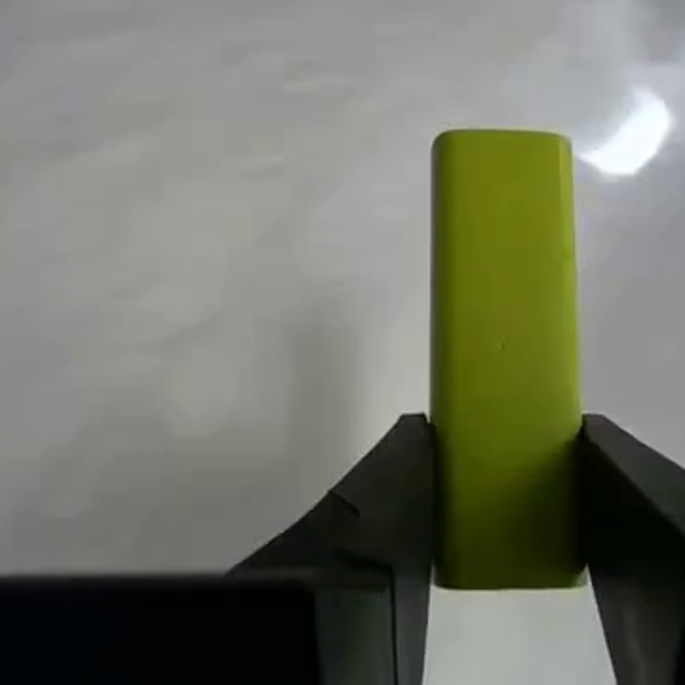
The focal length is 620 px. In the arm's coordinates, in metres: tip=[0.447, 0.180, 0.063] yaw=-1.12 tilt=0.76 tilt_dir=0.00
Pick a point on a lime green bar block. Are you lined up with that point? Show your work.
Lime green bar block: pixel (505, 326)
Spot straight below the gripper: (496, 449)
Error right in the picture ~ -0.006 m
Error up in the picture ~ 0.016 m
Picture right, in the arm's axes = (cos(yaw), sin(yaw)) = (cos(-1.12), sin(-1.12)) = (0.436, -0.900)
Picture up, in the arm's axes = (-sin(yaw), cos(yaw)) = (0.900, 0.436)
Move = error right * picture right + error up * picture up = -0.006 * (0.436, -0.900) + 0.016 * (0.900, 0.436) = (0.012, 0.012) m
Goal = tip + move = (0.447, 0.180) + (0.012, 0.012) = (0.459, 0.192) m
Length of the move = sqrt(0.012**2 + 0.012**2) = 0.017 m
Lined up (within 0.02 m)? 0.017 < 0.02, so yes
